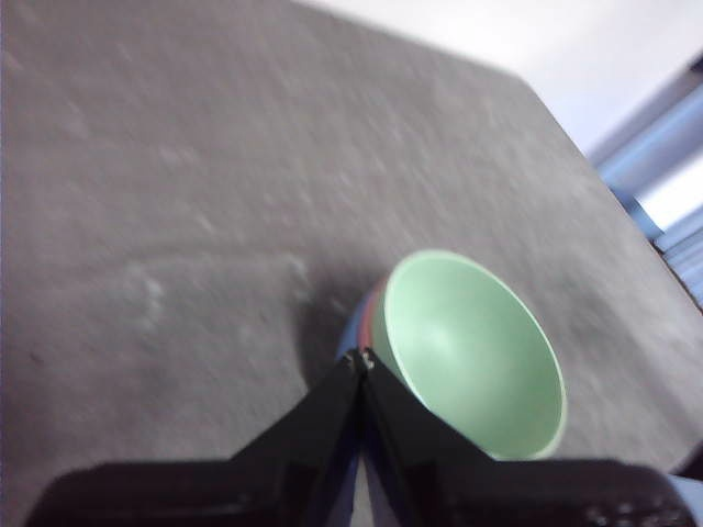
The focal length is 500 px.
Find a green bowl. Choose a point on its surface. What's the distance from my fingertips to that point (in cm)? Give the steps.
Where the fingertips would meet: pixel (359, 365), depth ~ 13.3 cm
Green bowl: pixel (453, 332), depth ~ 41.2 cm
Ahead = object depth - fingertip depth = 41.2 - 13.3 = 27.9 cm
Right of the fingertips ~ 7.7 cm
Down from the fingertips ~ 2.9 cm
Total distance = sqrt(ahead**2 + right**2 + down**2) = sqrt(27.9**2 + 7.7**2 + 2.9**2) = 29.1 cm
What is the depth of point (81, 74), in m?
0.43
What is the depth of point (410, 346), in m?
0.41
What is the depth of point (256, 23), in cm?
64.4
